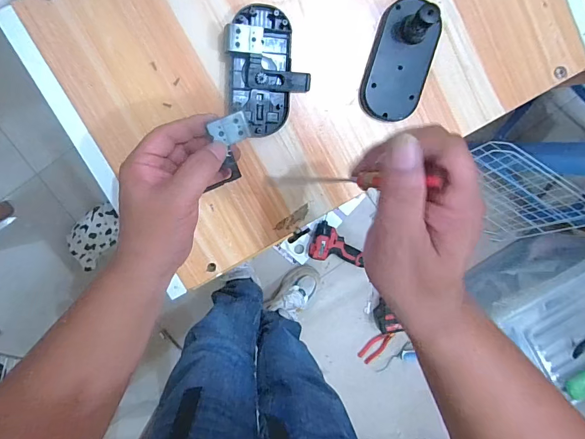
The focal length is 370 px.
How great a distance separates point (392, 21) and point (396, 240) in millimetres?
262

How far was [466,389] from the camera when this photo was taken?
0.267 meters

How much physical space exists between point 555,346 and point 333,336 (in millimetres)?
600

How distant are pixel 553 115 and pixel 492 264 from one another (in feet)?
1.779

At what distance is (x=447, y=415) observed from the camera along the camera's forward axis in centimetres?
29.9

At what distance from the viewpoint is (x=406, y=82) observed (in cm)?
38.8

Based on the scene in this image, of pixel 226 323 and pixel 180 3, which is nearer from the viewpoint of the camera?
pixel 180 3

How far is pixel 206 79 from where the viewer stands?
36.4 cm

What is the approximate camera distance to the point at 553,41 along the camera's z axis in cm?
41.0

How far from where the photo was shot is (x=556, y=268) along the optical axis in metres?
1.089

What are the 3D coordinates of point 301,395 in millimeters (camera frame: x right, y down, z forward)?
(13, 340, 765)

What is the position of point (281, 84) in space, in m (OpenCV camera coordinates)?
(-0.013, -0.141, 0.366)

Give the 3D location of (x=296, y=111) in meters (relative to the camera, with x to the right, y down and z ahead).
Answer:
(0.003, -0.118, 0.386)

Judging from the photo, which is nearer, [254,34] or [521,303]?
[254,34]

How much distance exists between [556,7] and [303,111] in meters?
0.300

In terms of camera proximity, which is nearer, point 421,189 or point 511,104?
point 421,189

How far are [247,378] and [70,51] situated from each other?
0.635 m

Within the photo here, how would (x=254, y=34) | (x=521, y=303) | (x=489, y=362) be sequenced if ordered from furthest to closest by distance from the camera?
1. (x=521, y=303)
2. (x=254, y=34)
3. (x=489, y=362)

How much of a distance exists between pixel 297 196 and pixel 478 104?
0.226m

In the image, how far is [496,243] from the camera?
1.326 meters

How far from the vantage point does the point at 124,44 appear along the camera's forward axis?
0.343m

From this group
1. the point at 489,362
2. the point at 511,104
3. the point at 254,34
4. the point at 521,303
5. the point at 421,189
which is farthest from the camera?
the point at 521,303

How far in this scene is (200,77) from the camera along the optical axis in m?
0.363
